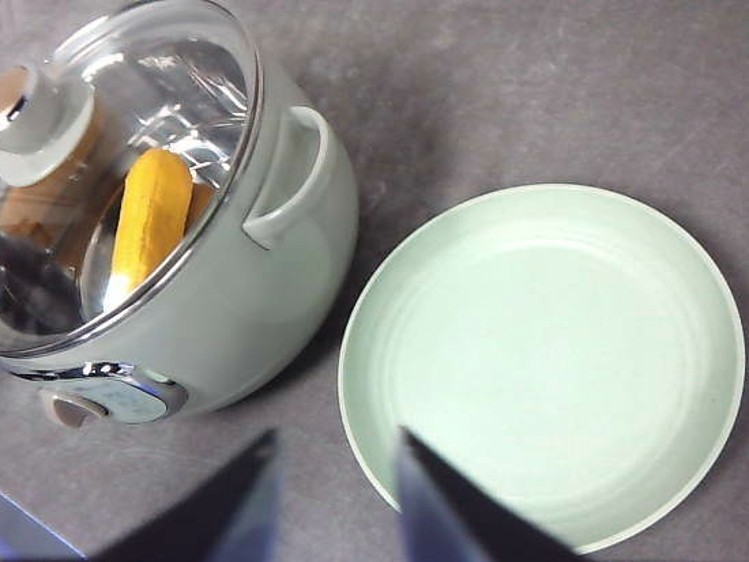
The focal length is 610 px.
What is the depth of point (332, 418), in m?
0.382
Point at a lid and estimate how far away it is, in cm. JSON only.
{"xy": [154, 75], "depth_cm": 42.3}
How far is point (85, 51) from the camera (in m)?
0.412
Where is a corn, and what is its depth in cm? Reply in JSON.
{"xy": [157, 196], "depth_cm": 40.9}
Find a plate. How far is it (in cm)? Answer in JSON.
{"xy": [550, 332], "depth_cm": 33.4}
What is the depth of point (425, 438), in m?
0.342
